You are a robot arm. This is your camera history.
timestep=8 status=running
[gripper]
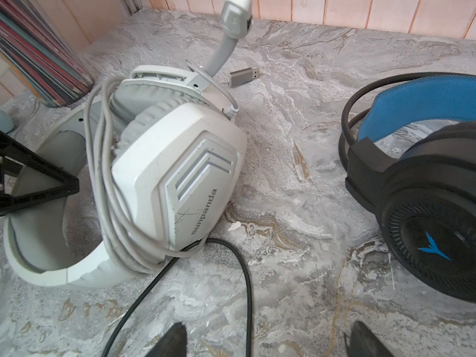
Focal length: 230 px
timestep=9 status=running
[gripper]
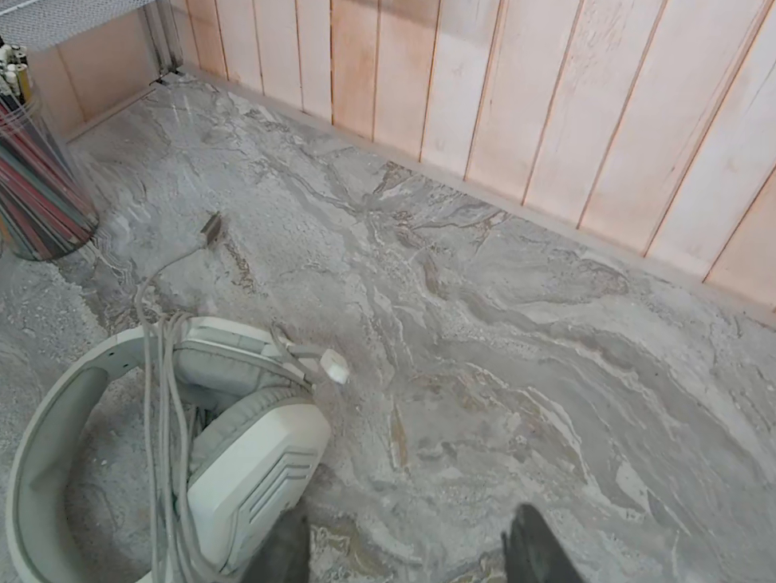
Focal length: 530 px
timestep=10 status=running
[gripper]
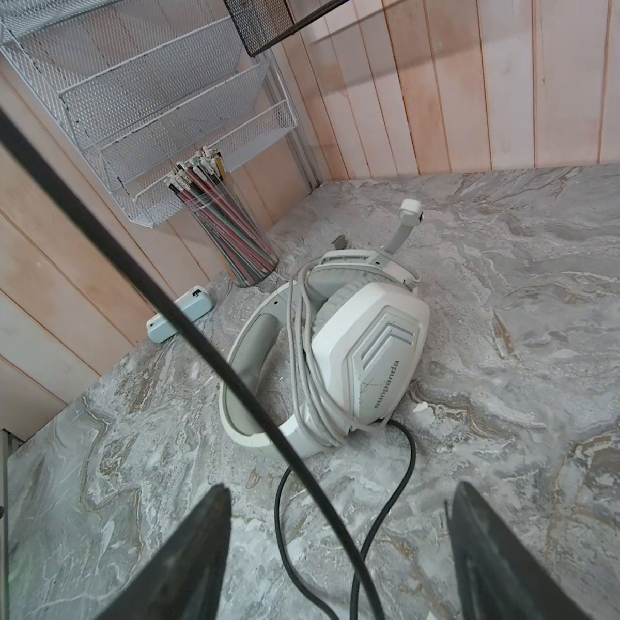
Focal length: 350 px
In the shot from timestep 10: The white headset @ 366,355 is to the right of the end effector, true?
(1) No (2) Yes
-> 2
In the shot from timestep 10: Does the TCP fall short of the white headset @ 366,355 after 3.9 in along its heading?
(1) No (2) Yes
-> 2
